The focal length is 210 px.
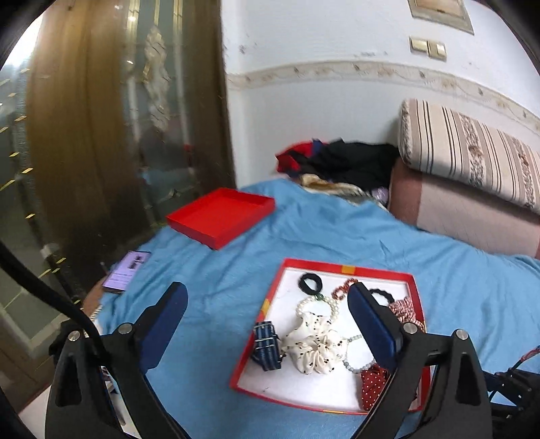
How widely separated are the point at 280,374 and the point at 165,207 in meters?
0.87

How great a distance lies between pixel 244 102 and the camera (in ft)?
3.39

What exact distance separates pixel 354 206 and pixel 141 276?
59.0 cm

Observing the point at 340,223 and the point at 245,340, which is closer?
the point at 245,340

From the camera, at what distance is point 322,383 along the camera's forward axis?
0.673 ft

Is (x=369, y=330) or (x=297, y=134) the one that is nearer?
(x=369, y=330)

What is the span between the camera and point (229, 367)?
0.768 feet

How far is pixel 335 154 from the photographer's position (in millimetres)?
740

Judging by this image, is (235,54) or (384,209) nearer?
(384,209)

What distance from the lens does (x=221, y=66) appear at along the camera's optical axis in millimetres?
856

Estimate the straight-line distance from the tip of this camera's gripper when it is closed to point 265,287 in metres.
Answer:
0.25

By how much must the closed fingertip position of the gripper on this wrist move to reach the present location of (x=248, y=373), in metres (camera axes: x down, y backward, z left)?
(0.163, -0.094, 0.026)

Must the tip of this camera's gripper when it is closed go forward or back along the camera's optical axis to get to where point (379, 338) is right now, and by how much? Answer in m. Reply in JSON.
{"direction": "back", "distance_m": 0.062}

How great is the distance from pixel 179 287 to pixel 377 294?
0.35m

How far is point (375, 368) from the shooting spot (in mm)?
196

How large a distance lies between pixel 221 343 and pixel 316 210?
17.79 inches

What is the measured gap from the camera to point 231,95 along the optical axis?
3.205 feet

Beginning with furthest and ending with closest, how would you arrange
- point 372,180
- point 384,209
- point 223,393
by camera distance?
point 372,180 → point 384,209 → point 223,393

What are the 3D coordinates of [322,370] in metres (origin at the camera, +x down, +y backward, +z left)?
(0.183, -0.208, -0.068)

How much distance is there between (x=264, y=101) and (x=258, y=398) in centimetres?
117.3

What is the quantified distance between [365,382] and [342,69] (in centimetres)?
104.5

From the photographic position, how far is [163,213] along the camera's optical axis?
2.897ft

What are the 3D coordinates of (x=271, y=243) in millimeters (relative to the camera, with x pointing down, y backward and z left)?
(43, -495, -9)

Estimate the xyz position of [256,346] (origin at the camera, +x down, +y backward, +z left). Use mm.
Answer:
(142, -213, 13)

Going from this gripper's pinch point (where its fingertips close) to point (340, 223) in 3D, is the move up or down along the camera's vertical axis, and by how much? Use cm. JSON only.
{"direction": "up", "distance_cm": 4.2}

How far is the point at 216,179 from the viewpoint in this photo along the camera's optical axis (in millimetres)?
1122

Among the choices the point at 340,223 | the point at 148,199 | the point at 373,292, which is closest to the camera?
the point at 373,292
